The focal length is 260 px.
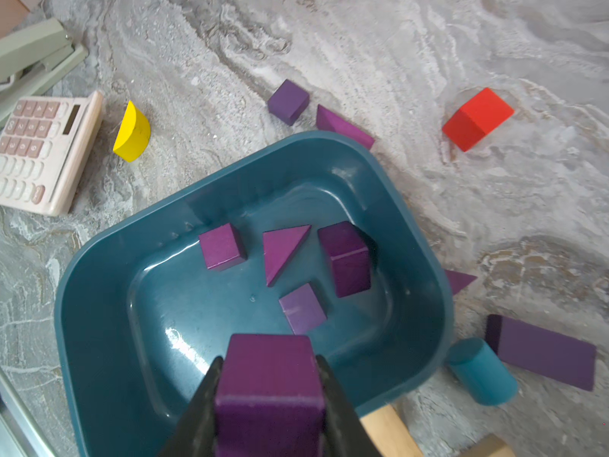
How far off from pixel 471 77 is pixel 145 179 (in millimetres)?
341

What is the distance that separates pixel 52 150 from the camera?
22.5cm

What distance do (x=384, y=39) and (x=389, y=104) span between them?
74 mm

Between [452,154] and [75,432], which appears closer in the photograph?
[75,432]

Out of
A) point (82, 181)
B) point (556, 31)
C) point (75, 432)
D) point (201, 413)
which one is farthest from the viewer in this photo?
point (556, 31)

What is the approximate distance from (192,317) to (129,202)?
12.9cm

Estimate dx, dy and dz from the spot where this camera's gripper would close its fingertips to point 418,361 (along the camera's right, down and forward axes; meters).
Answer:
(0.079, 0.025, 0.070)

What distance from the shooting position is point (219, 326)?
0.718 feet

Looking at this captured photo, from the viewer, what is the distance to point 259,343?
9.0 cm

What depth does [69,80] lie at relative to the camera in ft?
0.898

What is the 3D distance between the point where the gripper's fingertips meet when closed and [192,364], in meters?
0.158

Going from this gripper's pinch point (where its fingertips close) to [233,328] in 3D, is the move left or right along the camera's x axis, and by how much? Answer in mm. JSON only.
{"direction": "left", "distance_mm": 51}

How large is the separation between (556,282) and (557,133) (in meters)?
0.124

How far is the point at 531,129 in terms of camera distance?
26.0 cm

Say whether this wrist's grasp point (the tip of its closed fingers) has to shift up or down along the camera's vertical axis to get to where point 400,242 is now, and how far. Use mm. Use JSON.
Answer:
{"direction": "up", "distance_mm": 40}

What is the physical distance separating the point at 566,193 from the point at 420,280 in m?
0.165

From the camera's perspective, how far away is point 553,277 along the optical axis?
23.4 centimetres

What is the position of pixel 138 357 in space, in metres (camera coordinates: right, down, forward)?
(-0.146, 0.106, 0.208)

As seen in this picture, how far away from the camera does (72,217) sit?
0.782ft

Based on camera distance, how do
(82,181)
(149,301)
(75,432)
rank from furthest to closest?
(82,181)
(149,301)
(75,432)

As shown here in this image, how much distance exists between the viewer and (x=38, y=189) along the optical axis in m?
0.216

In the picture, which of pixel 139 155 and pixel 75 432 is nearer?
pixel 75 432

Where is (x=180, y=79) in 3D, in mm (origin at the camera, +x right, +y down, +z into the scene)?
(-142, -158, 273)

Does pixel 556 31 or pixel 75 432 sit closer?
pixel 75 432

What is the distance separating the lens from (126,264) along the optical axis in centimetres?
21.0

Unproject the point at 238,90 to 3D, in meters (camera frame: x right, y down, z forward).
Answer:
(-0.073, -0.140, 0.269)

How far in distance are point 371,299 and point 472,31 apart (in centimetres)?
27.5
